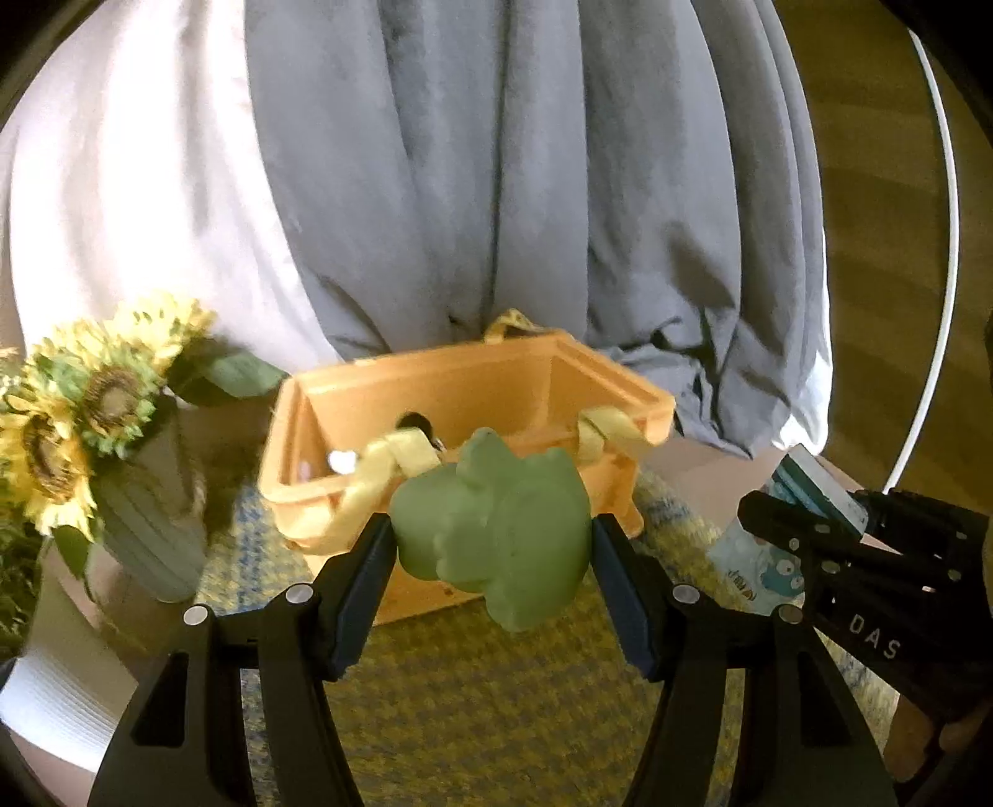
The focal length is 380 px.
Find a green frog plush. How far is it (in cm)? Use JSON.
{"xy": [498, 525], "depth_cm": 9.9}
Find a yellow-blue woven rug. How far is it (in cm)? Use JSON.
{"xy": [453, 710], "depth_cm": 19.5}
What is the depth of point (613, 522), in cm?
10.7
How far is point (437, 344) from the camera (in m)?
0.406
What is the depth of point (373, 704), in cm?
19.4
